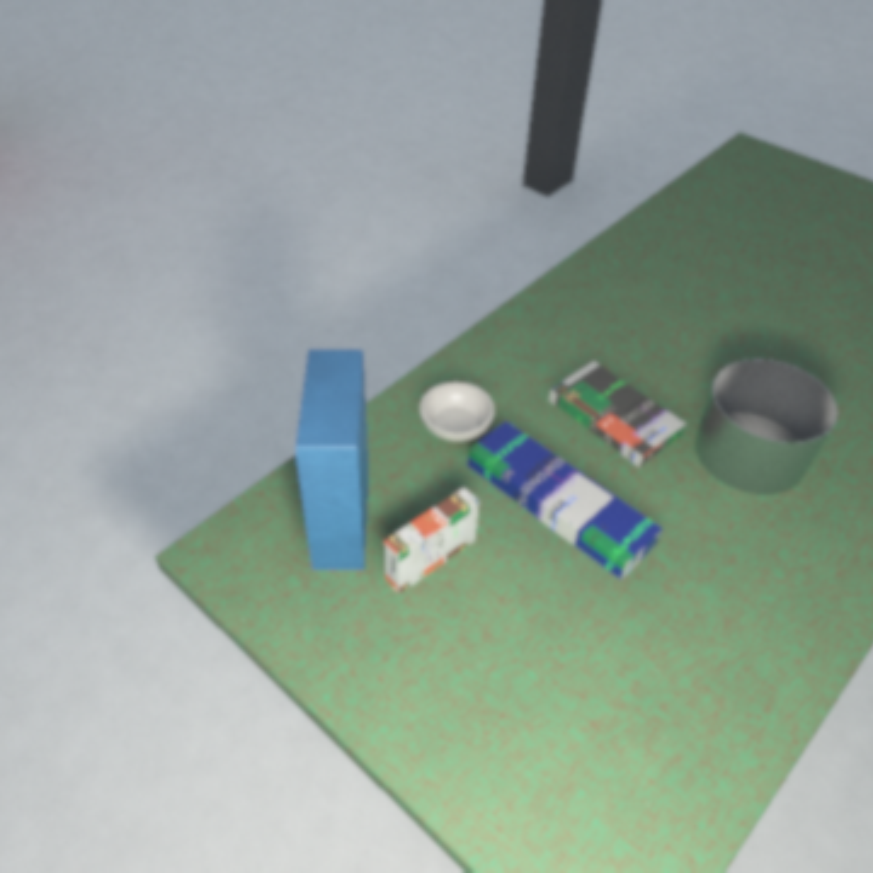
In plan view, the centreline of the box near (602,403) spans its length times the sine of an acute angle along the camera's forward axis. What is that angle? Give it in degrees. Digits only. 49
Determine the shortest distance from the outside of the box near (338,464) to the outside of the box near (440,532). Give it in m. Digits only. 0.028
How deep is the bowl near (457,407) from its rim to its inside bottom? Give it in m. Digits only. 0.027
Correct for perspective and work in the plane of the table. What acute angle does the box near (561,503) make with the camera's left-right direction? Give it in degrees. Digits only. 44
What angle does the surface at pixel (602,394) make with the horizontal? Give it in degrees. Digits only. 0
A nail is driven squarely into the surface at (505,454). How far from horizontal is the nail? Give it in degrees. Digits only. 89
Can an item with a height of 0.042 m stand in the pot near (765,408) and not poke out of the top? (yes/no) Yes.
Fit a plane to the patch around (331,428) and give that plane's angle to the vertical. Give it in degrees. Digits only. 90
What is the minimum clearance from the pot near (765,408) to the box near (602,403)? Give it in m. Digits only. 0.016
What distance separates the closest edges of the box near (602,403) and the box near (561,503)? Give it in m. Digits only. 0.083
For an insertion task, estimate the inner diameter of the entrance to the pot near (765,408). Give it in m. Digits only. 0.138
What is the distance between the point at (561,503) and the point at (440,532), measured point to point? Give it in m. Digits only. 0.162
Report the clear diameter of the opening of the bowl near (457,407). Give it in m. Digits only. 0.087
